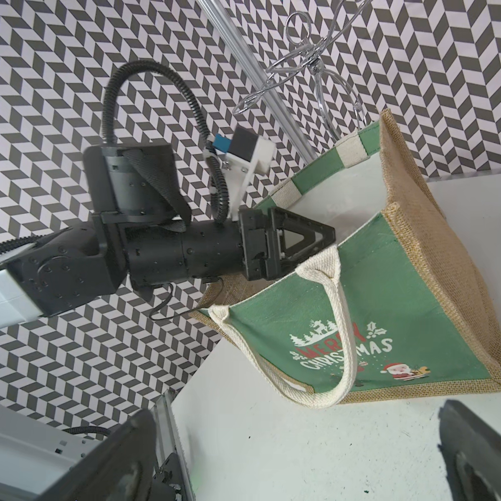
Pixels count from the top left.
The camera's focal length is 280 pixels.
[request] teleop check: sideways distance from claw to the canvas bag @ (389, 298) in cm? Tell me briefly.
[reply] Something like 9.0 cm right.
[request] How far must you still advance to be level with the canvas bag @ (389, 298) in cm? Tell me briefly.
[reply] About 13.7 cm along the axis.
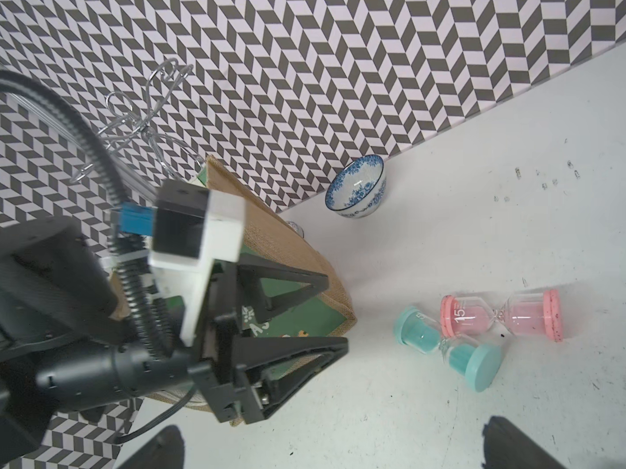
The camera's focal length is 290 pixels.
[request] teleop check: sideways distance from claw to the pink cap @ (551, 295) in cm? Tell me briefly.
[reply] Something like 20.4 cm right.
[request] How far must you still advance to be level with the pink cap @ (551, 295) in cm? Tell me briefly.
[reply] About 16.1 cm along the axis.
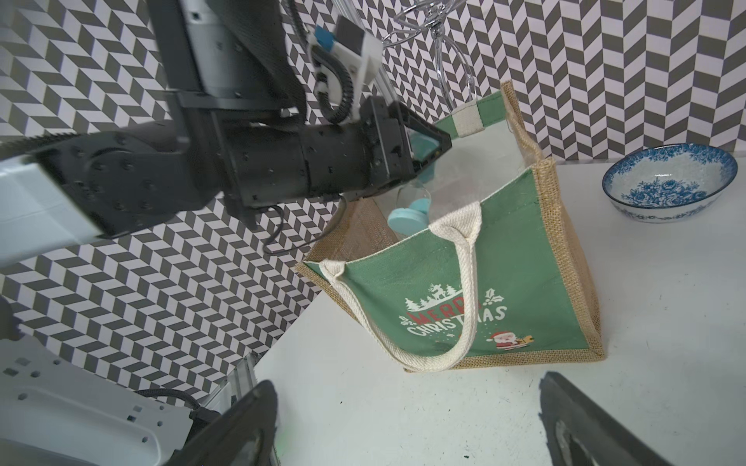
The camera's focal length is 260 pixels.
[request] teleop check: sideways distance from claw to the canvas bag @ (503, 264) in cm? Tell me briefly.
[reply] Something like 9.1 cm right.
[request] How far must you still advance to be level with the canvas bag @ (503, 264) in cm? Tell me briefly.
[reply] About 12.4 cm along the axis.
